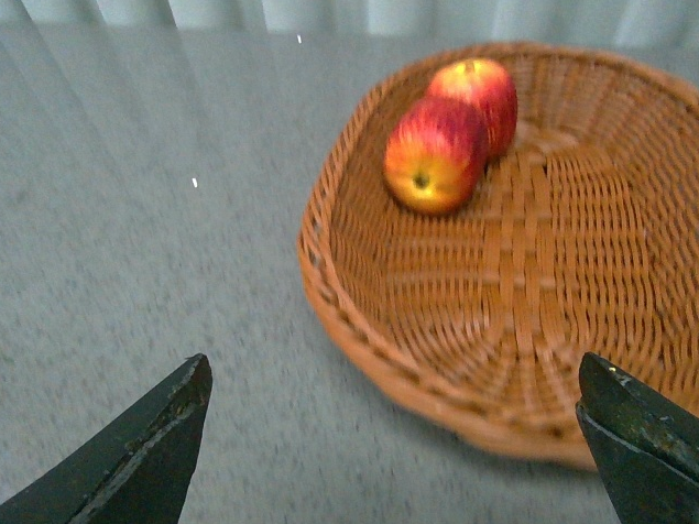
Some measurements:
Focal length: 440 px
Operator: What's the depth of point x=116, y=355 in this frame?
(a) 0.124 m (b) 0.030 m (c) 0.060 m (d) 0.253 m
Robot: (d)
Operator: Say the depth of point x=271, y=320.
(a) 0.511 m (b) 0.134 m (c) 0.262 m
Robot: (c)
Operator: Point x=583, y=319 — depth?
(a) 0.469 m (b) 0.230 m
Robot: (b)
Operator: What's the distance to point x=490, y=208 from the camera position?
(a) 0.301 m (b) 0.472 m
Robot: (a)
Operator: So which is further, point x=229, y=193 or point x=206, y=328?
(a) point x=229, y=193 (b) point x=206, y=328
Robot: (a)
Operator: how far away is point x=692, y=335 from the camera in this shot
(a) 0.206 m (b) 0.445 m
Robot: (a)
